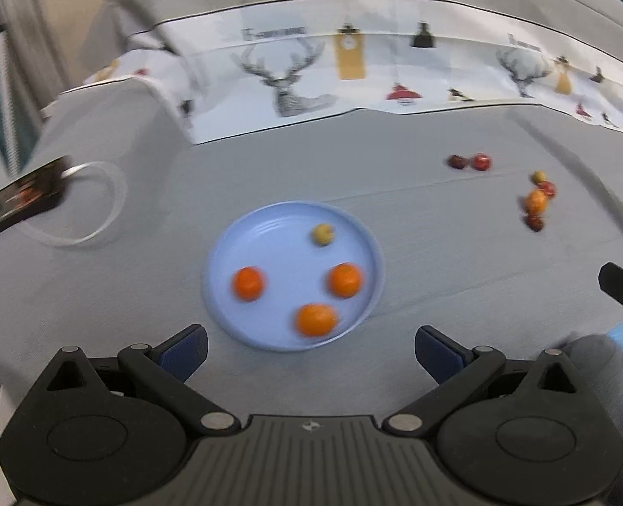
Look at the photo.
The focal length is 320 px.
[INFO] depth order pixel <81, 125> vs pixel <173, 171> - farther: Pixel <173, 171>
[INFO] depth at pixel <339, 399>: 292mm
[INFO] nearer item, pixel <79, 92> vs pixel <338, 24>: Pixel <79, 92>
